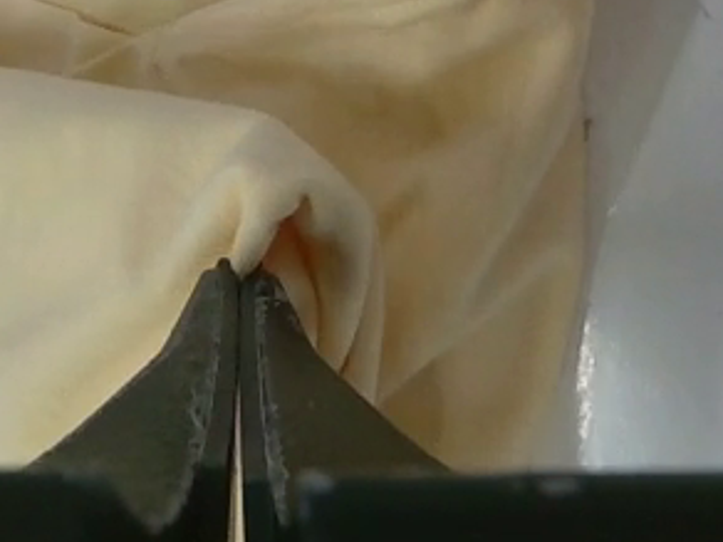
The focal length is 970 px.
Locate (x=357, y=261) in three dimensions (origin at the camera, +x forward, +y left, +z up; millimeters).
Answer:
(162, 1, 2)

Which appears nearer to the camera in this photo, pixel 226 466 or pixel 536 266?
pixel 226 466

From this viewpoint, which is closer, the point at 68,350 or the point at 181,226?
the point at 181,226

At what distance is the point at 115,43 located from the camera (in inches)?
9.04

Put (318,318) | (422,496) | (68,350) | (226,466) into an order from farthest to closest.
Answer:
(68,350) → (318,318) → (226,466) → (422,496)

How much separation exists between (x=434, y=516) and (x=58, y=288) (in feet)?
0.603

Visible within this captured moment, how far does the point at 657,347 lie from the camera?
0.573 ft

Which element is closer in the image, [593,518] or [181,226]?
[593,518]

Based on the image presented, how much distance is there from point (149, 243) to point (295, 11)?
0.055 m

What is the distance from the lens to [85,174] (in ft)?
0.630

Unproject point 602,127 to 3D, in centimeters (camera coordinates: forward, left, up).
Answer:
(17.4, -4.2, 2.6)

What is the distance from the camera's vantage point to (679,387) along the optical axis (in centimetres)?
17.3

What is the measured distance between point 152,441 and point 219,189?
8.3 cm

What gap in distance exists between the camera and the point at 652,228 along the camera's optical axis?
172 millimetres

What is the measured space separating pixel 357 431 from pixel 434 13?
0.104 m

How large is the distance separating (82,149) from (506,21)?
8.7cm

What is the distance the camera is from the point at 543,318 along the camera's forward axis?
180 mm

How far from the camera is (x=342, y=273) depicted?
0.530 ft

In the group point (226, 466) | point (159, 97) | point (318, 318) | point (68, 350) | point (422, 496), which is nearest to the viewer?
point (422, 496)

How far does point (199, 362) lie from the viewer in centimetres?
10.5

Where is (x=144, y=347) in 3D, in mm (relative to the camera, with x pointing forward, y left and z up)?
(191, 43, -15)

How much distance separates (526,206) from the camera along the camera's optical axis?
0.575ft
